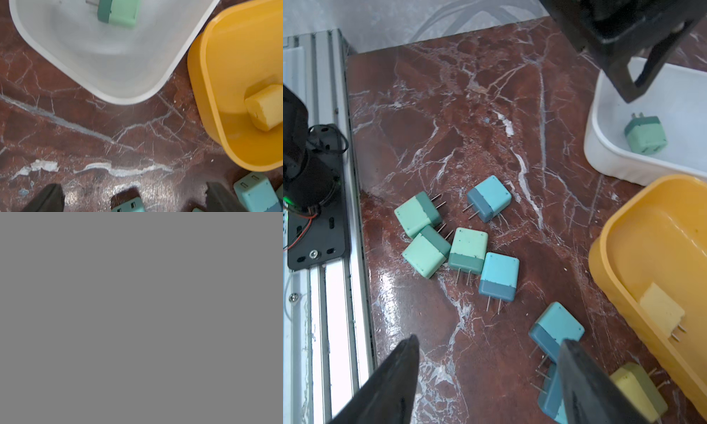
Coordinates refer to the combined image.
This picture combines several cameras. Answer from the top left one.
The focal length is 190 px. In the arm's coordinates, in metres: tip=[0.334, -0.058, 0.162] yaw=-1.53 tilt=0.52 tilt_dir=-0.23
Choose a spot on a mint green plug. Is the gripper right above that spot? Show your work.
Mint green plug: at (121, 4)
Where the gripper would land: (115, 129)
Gap right in the image ≈ 0.005 m
Gap up in the image ≈ 0.137 m
Image right, in the arm's axes = (cos(yaw), sin(yaw)) = (cos(-1.53), sin(-1.53)) = (0.041, -0.999)
Image up, in the arm's axes = (-sin(yaw), cos(yaw)) = (0.999, 0.041)
Move = gap right × image right + gap up × image up = 0.005 × (0.041, -0.999) + 0.137 × (0.999, 0.041) = (0.137, 0.001) m
New position = tip + move = (0.334, -0.058) + (0.137, 0.001) = (0.471, -0.057) m
Distance to move = √(0.137² + 0.001²) = 0.137 m
Lined up (within 0.02 m)? 0.137 ≥ 0.02, so no
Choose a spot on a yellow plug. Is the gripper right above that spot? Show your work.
Yellow plug: at (270, 107)
Where the gripper would land: (115, 129)
Gap right in the image ≈ 0.189 m
Gap up in the image ≈ 0.026 m
Image right, in the arm's axes = (cos(yaw), sin(yaw)) = (cos(-1.53), sin(-1.53)) = (0.041, -0.999)
Image up, in the arm's axes = (-sin(yaw), cos(yaw)) = (0.999, 0.041)
Move = gap right × image right + gap up × image up = 0.189 × (0.041, -0.999) + 0.026 × (0.999, 0.041) = (0.034, -0.188) m
New position = tip + move = (0.334, -0.058) + (0.034, -0.188) = (0.368, -0.246) m
Distance to move = √(0.034² + (-0.188)²) = 0.191 m
Lined up (within 0.02 m)? 0.191 ≥ 0.02, so no
